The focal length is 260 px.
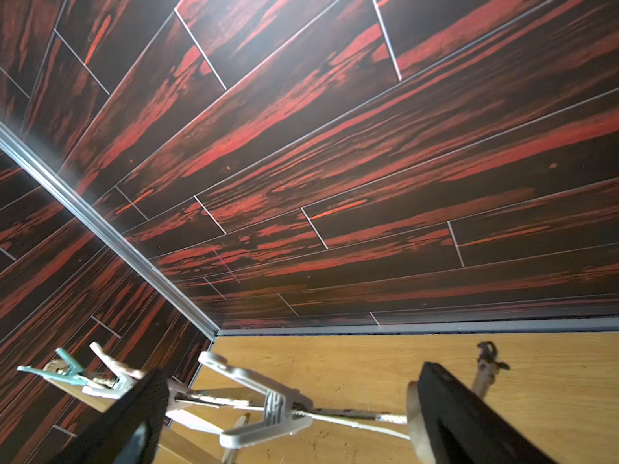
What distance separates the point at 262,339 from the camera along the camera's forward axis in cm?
87.2

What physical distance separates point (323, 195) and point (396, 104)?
0.182 meters

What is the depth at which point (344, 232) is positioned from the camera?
530mm

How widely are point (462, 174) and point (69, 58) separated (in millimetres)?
691

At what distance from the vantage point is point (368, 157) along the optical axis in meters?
0.418

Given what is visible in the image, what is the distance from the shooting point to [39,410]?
24.60 inches

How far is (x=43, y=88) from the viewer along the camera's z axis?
506mm

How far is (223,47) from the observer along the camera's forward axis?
0.367m

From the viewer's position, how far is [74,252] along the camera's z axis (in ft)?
2.432

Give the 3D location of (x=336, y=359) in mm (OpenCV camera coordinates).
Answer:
(68, 303, 686)

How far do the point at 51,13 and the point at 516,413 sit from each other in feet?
3.187

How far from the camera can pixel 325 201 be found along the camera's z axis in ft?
1.617

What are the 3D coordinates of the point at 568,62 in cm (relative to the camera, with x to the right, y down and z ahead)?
(26.9, -16.5, 29.6)

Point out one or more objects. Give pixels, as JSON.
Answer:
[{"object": "white clothespin", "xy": [267, 409]}]

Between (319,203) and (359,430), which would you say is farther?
(359,430)

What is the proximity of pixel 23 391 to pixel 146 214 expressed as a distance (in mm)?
502

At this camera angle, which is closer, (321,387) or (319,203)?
(319,203)

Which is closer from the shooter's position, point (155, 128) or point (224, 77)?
point (224, 77)
